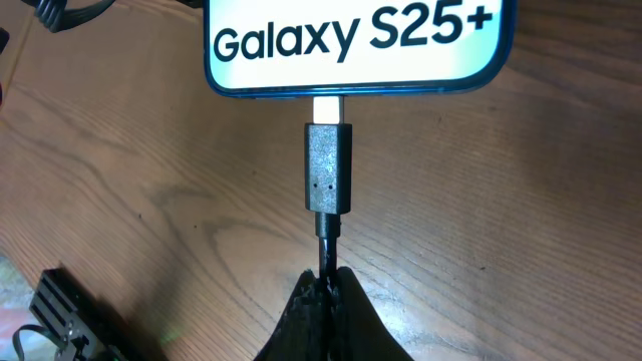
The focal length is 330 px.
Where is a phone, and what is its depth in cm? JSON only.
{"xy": [293, 48], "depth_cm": 8.3}
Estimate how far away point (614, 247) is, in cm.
20.3
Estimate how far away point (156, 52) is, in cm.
43.4
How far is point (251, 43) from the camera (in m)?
0.087
